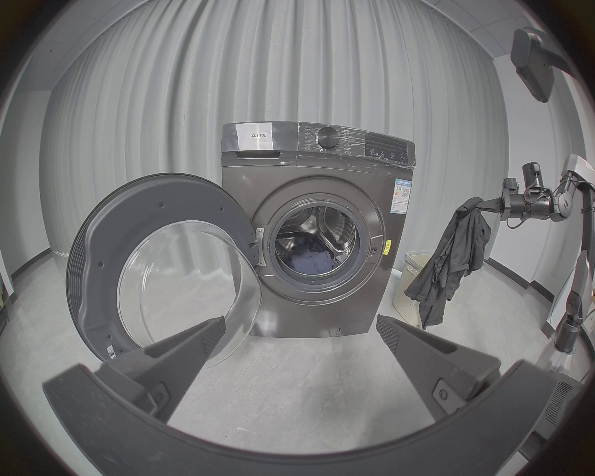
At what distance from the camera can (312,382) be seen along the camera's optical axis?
48.7 centimetres

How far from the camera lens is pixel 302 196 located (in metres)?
0.464

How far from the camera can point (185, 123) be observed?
0.725 metres

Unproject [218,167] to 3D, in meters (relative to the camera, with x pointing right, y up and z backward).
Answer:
(-0.472, 0.423, -0.863)

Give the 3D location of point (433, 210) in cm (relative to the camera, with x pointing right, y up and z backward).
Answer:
(109.6, 22.0, -104.9)

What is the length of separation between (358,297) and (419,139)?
3.822 feet

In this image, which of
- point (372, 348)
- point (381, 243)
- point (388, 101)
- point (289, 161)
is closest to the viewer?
point (289, 161)

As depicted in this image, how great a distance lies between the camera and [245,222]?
402 millimetres

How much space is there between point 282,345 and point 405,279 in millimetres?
724

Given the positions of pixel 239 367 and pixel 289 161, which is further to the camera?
pixel 239 367

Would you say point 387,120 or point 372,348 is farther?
point 387,120

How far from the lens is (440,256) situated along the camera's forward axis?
0.362 m

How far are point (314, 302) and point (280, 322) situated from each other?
0.574ft

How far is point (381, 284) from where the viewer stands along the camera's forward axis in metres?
0.577

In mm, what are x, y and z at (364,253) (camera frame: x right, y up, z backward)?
(232, -55, -530)

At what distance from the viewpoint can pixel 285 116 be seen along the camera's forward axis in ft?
2.534

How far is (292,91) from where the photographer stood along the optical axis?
2.430 ft

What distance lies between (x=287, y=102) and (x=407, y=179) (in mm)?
775

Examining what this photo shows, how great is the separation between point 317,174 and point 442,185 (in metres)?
1.233

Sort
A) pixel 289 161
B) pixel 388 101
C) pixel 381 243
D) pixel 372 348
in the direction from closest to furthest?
1. pixel 289 161
2. pixel 381 243
3. pixel 372 348
4. pixel 388 101

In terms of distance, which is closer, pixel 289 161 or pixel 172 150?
pixel 289 161

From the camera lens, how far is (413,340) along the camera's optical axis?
62mm

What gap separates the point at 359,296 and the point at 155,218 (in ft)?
2.174
